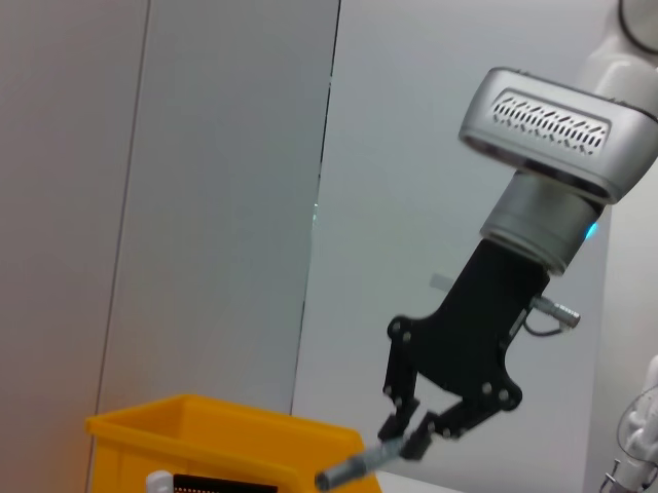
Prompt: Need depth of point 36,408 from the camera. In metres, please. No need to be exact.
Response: 0.49 m

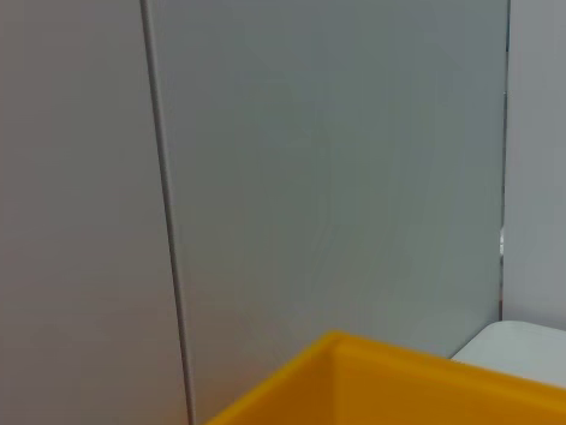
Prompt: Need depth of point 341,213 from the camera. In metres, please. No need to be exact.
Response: 0.47 m

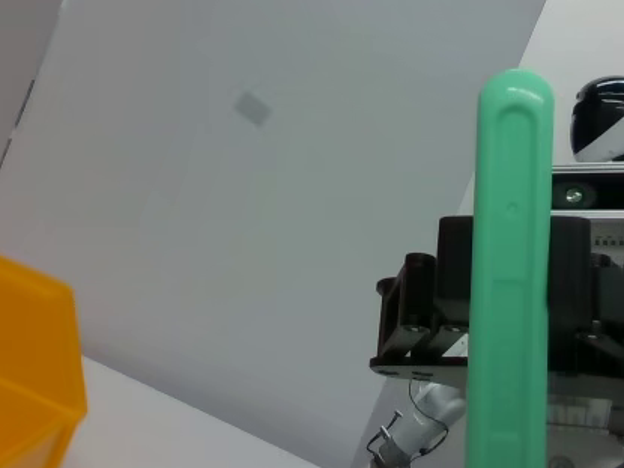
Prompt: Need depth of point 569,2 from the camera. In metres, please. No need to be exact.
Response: 2.48 m

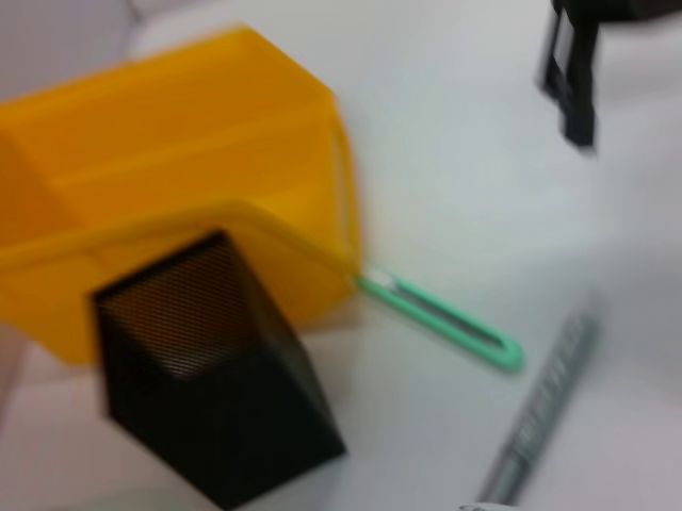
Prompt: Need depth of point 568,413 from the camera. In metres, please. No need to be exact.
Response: 0.31 m

